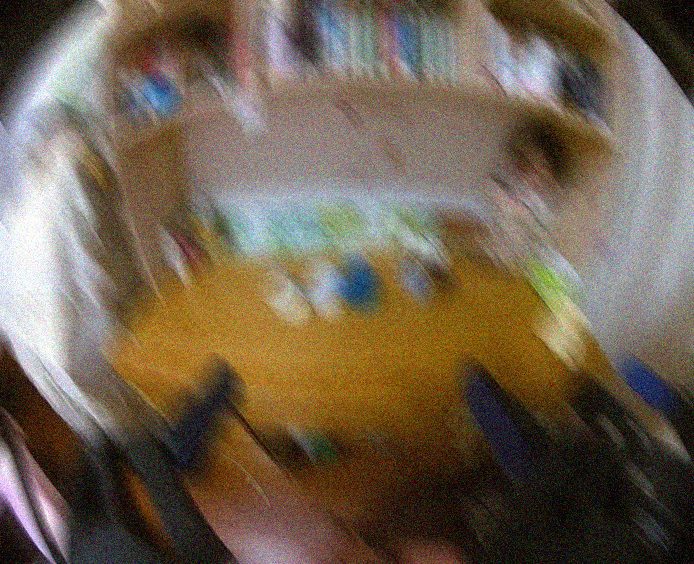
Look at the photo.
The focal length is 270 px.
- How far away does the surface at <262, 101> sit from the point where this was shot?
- Estimated at 0.560 m.
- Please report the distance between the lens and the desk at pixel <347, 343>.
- Roughly 0.476 m.
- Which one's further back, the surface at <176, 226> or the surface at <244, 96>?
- the surface at <176, 226>
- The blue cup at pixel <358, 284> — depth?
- The depth is 0.534 m.
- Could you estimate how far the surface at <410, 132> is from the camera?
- Approximately 0.603 m.
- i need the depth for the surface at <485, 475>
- Its depth is about 0.774 m.
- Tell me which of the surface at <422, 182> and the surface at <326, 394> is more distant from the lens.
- The surface at <422, 182> is farther.
